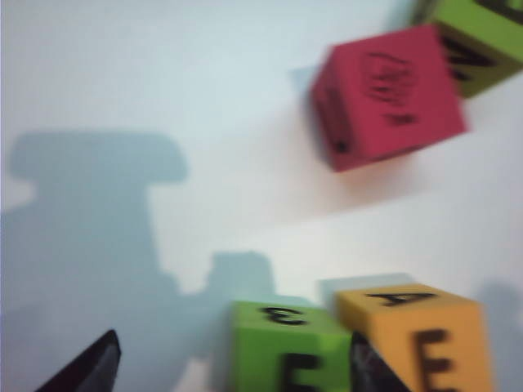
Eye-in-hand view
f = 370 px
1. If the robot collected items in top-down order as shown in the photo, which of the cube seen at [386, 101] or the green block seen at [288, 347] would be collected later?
the green block
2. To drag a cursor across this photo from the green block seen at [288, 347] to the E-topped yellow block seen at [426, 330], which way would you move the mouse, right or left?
right
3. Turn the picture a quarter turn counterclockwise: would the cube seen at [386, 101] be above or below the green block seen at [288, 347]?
above
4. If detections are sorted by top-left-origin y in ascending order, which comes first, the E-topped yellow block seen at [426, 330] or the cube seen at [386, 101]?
the cube
